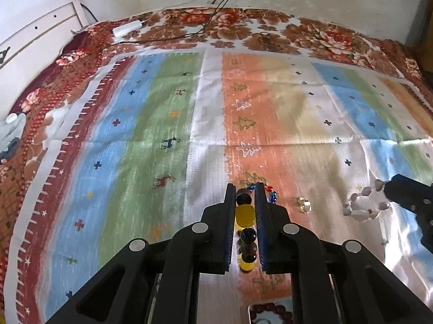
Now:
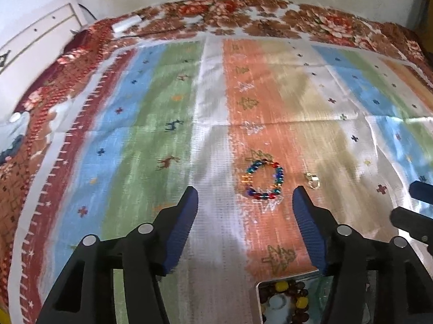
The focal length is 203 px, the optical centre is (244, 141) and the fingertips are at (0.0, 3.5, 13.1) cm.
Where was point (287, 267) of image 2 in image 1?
[276, 287]
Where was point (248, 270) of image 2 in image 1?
[240, 289]
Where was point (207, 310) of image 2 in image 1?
out of view
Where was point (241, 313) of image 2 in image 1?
out of view
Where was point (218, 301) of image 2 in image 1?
[212, 319]
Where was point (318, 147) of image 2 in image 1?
[312, 172]
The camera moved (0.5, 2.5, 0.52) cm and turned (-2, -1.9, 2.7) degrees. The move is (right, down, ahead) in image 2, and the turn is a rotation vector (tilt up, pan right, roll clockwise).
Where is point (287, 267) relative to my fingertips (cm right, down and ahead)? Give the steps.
Same point in image 1: (276, 287)
Lens distortion: too large to triangulate
Depth ≈ 20.2 cm
Right of the camera ≈ 5.0 cm
Down from the camera ≈ 14.9 cm
Offset = (right, down, depth) - fingertips = (5.0, 14.9, 20.2) - (0.0, 3.5, 13.1) = (5.0, 11.4, 7.1) cm
Between the fingers? no
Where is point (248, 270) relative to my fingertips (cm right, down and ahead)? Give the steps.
Same point in image 1: (240, 289)
Lens distortion: too large to triangulate
Depth ≈ 19.8 cm
Right of the camera ≈ 0.4 cm
Down from the camera ≈ 14.8 cm
Offset = (right, down, depth) - fingertips = (0.4, 14.8, 19.8) - (0.0, 3.5, 13.1) = (0.4, 11.3, 6.7) cm
Between the fingers? no
